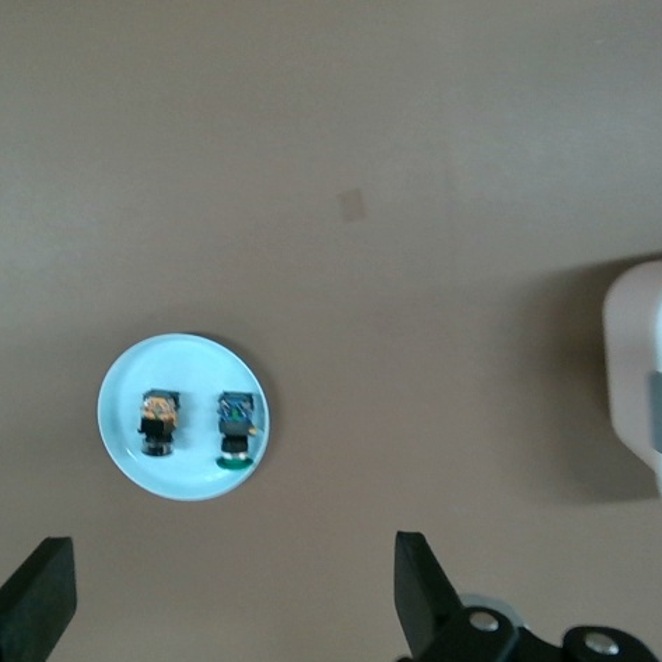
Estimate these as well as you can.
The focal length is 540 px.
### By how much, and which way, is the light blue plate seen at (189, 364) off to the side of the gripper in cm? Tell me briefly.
Roughly 8.0 cm to the left.

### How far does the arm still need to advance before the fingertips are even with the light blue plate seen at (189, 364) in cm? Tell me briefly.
41.8 cm forward.

